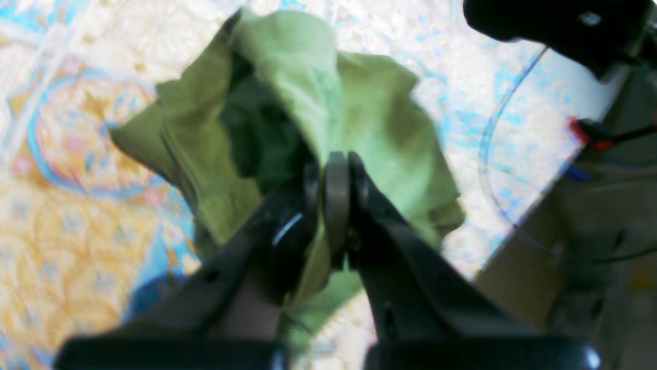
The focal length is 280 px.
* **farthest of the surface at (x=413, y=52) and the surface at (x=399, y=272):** the surface at (x=413, y=52)
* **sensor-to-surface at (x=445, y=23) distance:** 39.3 cm
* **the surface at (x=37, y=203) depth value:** 15.6 cm
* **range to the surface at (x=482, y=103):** 40.5 cm
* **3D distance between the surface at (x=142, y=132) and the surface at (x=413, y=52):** 30.9 cm
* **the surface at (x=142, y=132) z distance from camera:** 17.3 cm
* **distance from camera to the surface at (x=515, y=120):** 44.1 cm
